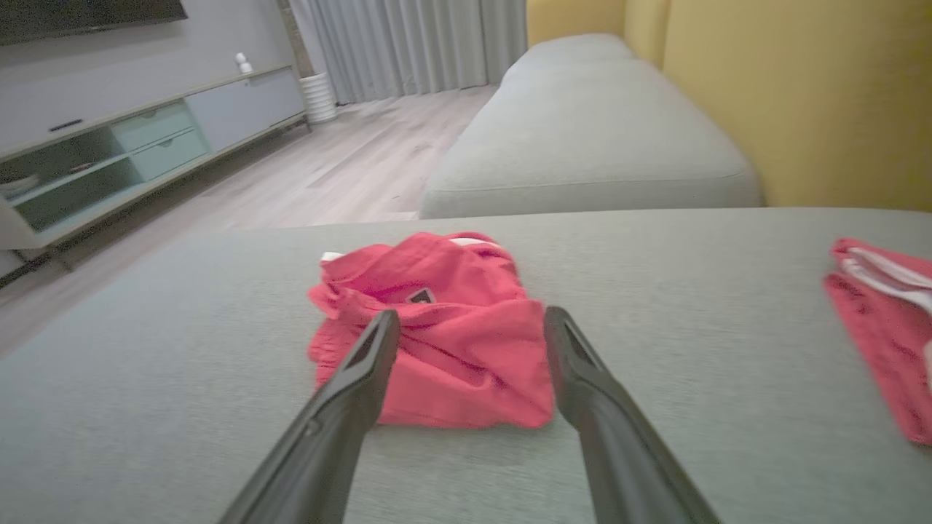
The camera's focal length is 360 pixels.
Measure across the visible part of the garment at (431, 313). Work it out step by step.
Physical size ≈ 12.9 cm
Edges: (431, 233), (431, 426)
Size in the image = 426 - 233 = 193 px
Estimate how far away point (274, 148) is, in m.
2.776
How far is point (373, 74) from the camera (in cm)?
365.6
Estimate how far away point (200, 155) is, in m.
2.104
